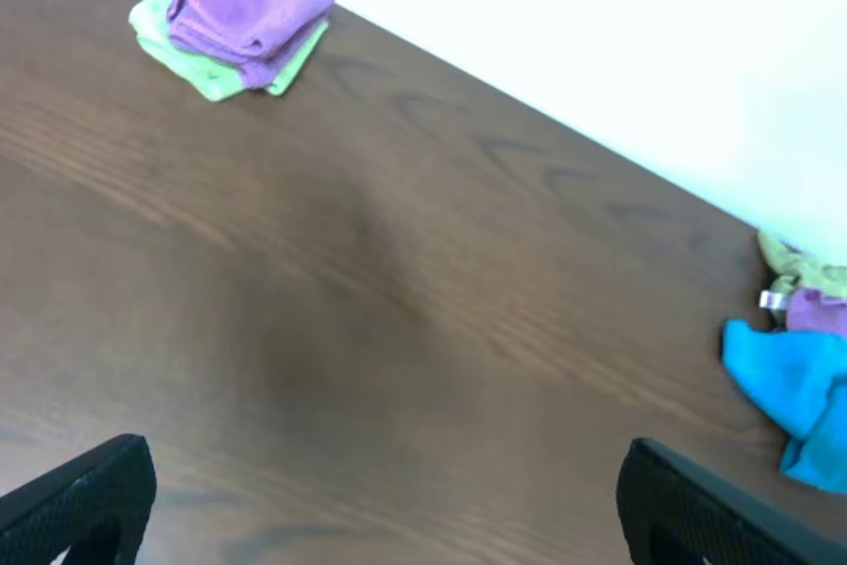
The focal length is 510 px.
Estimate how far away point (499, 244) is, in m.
0.55
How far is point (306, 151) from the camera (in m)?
0.50
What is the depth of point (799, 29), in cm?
54.0
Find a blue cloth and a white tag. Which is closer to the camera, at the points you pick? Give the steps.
Blue cloth: pixel (802, 374), depth: about 60.8 cm
White tag: pixel (774, 300), depth: about 67.7 cm
Comparison: 60.8 < 67.7
Answer: blue cloth
